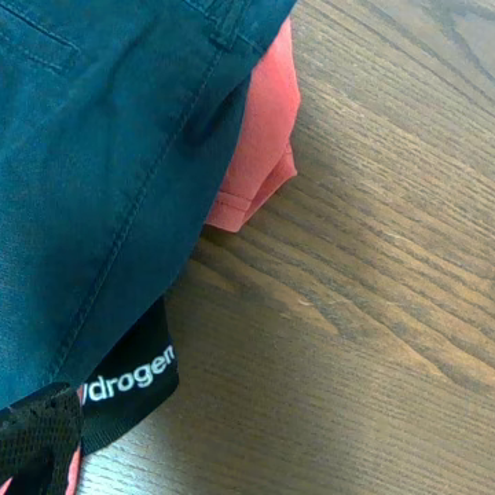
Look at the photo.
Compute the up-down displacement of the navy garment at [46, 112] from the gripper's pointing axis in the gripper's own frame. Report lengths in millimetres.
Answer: Offset is 43 mm up.
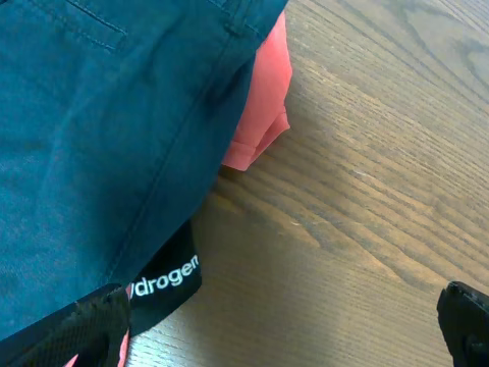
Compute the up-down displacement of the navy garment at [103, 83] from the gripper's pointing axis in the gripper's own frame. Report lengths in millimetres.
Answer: Offset is 43 mm up.
